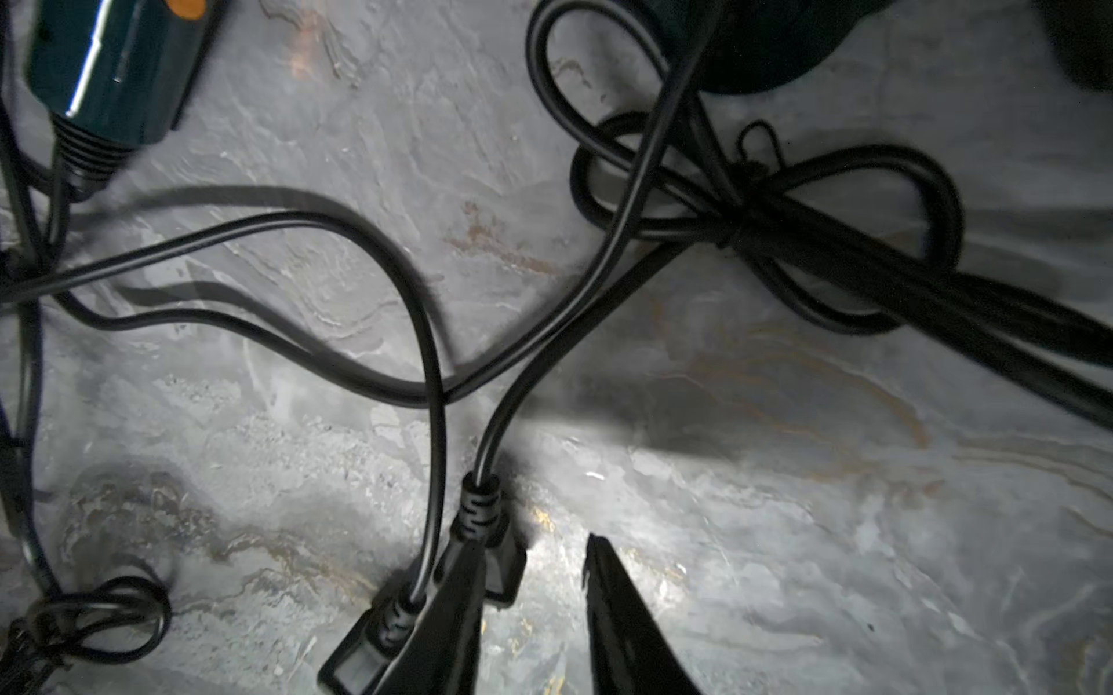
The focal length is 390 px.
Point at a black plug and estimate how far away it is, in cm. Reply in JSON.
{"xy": [481, 522], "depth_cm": 11.8}
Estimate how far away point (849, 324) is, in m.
0.10
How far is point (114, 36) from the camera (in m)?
0.11
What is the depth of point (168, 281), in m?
0.15
